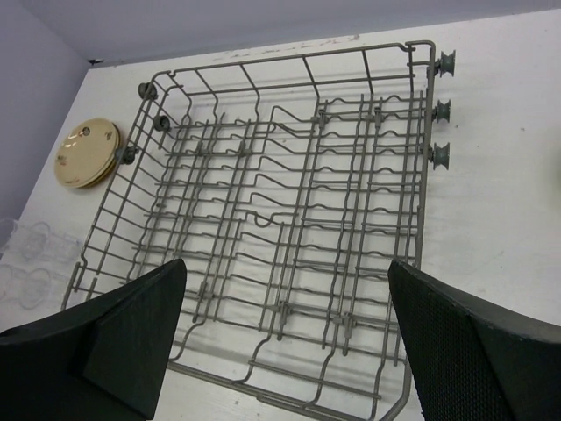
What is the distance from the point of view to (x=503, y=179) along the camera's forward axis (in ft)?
1.352

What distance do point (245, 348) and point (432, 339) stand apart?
1.261 ft

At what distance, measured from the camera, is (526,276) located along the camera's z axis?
1.208 feet

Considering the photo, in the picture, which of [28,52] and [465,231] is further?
[28,52]

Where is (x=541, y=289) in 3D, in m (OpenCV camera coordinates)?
(0.267, 0.078, 0.359)

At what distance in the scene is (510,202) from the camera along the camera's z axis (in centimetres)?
40.1

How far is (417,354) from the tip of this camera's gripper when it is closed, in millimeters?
64

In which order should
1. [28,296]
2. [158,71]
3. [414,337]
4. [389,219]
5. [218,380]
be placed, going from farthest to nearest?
[158,71] → [28,296] → [389,219] → [218,380] → [414,337]

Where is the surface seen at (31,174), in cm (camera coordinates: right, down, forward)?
(-57.6, -9.4, 76.4)

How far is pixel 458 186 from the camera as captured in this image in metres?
0.427

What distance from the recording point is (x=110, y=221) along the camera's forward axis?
24.30 inches

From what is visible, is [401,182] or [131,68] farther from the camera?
[131,68]

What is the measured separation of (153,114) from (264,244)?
0.388 m

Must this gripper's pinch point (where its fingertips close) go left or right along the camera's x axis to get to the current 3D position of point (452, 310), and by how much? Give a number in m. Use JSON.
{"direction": "right", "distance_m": 0.044}

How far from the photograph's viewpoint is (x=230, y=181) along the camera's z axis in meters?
0.553

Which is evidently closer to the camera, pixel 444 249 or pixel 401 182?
pixel 444 249

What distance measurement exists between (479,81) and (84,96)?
0.805 meters

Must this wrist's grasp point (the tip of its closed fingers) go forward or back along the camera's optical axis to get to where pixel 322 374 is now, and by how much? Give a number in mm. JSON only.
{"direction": "forward", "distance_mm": 248}

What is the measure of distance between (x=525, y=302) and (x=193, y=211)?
0.457m

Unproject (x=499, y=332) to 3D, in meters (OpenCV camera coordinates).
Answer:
(0.044, 0.024, 0.071)

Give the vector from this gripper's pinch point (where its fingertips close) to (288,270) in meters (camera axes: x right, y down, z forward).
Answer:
(0.003, 0.055, 0.315)

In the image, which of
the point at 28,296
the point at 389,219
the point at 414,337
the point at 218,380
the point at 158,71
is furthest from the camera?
the point at 158,71

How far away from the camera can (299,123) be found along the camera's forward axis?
547 millimetres

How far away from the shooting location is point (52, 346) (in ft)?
0.219

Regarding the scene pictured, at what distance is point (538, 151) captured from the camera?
16.13 inches

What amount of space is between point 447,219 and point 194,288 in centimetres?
35.6

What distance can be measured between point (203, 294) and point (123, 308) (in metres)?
0.413
